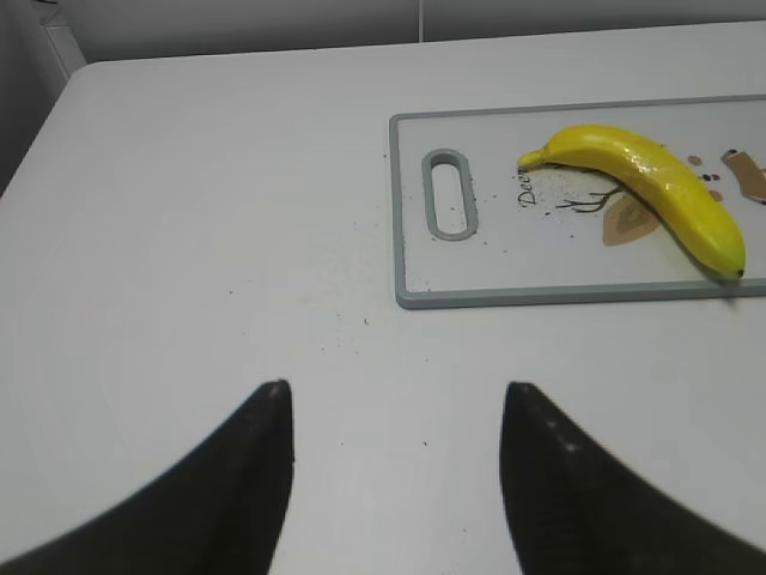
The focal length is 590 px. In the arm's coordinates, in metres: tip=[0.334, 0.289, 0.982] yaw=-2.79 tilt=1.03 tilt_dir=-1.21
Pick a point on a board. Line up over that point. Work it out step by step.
Board: pixel (479, 258)
Spot straight below the gripper: below the image
Gap right in the image ≈ 0.063 m
Gap up in the image ≈ 0.230 m
Image right, in the arm's axes = (cos(yaw), sin(yaw)) = (cos(-2.79), sin(-2.79)) = (-0.939, -0.344)
Image up, in the arm's axes = (-sin(yaw), cos(yaw)) = (0.344, -0.939)
Move = gap right × image right + gap up × image up = 0.063 × (-0.939, -0.344) + 0.230 × (0.344, -0.939) = (0.020, -0.238) m
New position = tip + move = (0.334, 0.289) + (0.020, -0.238) = (0.354, 0.051) m
Distance to move = √(0.020² + (-0.238)²) = 0.239 m
Already lined up (within 0.02 m)? 0.239 ≥ 0.02, so no
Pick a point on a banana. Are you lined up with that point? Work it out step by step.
Banana: pixel (657, 185)
Spot straight below the gripper: below the image
Gap right in the image ≈ 0.196 m
Gap up in the image ≈ 0.279 m
Image right, in the arm's axes = (cos(yaw), sin(yaw)) = (cos(-2.79), sin(-2.79)) = (-0.939, -0.344)
Image up, in the arm's axes = (-sin(yaw), cos(yaw)) = (0.344, -0.939)
Move = gap right × image right + gap up × image up = 0.196 × (-0.939, -0.344) + 0.279 × (0.344, -0.939) = (-0.088, -0.329) m
New position = tip + move = (0.334, 0.289) + (-0.088, -0.329) = (0.246, -0.040) m
Distance to move = √((-0.088)² + (-0.329)²) = 0.341 m
Lined up (within 0.02 m)? 0.341 ≥ 0.02, so no
